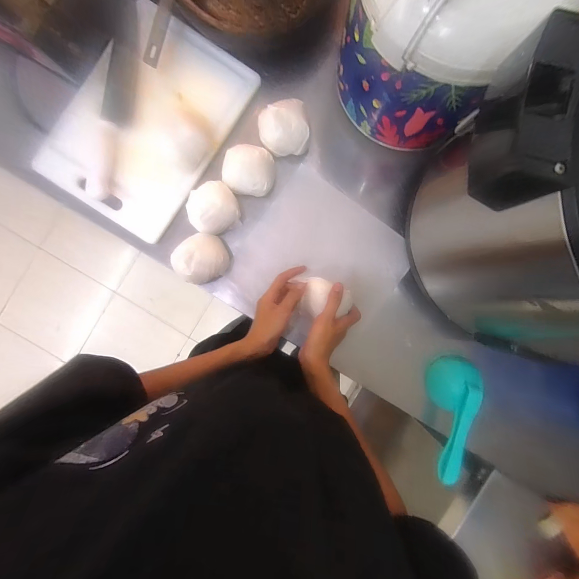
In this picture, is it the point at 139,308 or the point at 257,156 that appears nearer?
the point at 257,156

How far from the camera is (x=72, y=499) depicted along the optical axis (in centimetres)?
15.5

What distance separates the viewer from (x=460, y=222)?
0.446 m

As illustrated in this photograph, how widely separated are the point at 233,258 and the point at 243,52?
34.0 centimetres

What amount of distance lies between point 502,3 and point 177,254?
494mm

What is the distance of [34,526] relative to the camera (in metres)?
0.139

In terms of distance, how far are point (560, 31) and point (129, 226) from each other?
0.552m

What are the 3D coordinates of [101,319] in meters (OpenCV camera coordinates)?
(-0.826, 0.133, 1.261)

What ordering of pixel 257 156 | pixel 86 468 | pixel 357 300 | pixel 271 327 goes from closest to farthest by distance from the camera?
pixel 86 468 < pixel 271 327 < pixel 257 156 < pixel 357 300

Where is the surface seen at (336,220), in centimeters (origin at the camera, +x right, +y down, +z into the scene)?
(8.2, -12.3, 50.8)

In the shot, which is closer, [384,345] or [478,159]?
[478,159]

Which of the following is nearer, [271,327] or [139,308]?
[271,327]

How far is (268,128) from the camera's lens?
0.462 meters

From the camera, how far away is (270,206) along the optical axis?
50.7 cm

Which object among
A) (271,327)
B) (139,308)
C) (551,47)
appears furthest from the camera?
(139,308)

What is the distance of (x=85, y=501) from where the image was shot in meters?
0.156

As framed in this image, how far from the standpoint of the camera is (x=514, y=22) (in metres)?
0.293

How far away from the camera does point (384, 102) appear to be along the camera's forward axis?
1.300 ft

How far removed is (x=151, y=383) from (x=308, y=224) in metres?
0.343

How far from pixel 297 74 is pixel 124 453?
59.4 cm

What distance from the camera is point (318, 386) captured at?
15.15 inches

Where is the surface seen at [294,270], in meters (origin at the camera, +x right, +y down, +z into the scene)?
(0.008, -0.030, 0.456)

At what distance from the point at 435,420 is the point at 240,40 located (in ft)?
2.410
